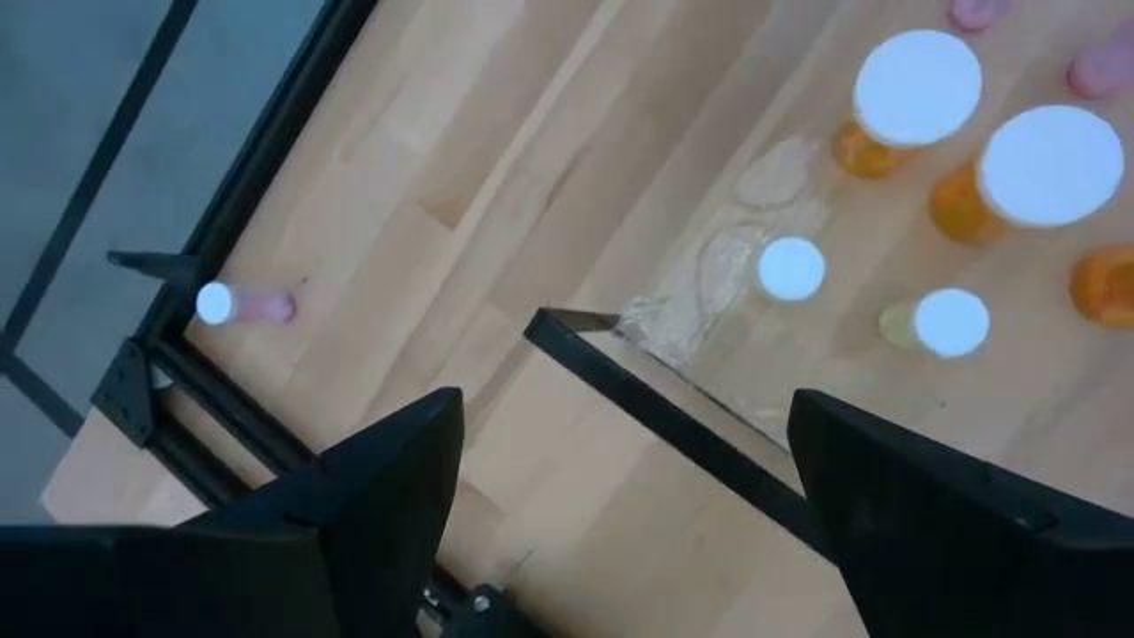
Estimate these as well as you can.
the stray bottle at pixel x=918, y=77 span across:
43 millimetres
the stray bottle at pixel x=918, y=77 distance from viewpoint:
226 millimetres
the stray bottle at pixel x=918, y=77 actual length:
72 millimetres
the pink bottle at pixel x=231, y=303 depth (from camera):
360 millimetres
